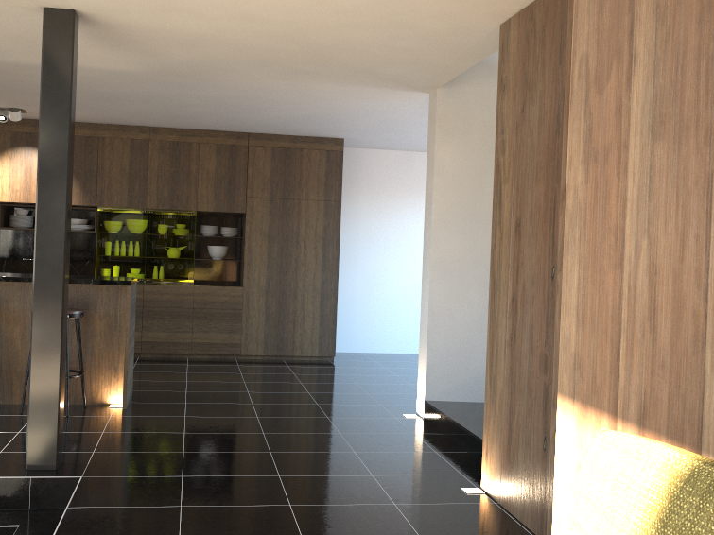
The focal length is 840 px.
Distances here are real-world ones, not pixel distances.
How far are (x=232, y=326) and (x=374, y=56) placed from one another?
4.93 m

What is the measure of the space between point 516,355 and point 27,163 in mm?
6928

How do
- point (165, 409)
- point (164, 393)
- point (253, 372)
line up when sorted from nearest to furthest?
point (165, 409), point (164, 393), point (253, 372)

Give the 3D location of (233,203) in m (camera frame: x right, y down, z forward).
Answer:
(-1.46, -0.75, 9.85)

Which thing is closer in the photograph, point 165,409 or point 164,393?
point 165,409

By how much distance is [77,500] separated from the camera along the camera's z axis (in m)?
4.33

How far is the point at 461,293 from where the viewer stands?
22.5 ft

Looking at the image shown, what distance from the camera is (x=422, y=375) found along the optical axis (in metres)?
6.97

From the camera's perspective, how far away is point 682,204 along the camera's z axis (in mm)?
1573

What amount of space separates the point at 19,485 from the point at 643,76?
4.20 metres

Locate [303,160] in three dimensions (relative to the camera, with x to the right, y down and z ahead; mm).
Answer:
(-646, -1285, 9999)

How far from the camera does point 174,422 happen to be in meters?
6.29

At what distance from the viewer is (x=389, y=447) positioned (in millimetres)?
5830

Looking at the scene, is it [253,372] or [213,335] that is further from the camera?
[213,335]

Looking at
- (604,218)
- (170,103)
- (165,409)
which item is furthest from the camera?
(170,103)

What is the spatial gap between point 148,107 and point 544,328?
545cm

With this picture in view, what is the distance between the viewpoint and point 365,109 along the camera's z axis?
26.0 ft

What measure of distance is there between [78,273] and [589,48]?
9.26m

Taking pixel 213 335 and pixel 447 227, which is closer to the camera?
pixel 447 227

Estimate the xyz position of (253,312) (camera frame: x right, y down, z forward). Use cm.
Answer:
(-123, 53, 993)

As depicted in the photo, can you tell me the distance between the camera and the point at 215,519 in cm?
414

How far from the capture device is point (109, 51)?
5.87m

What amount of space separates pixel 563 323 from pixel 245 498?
291 cm
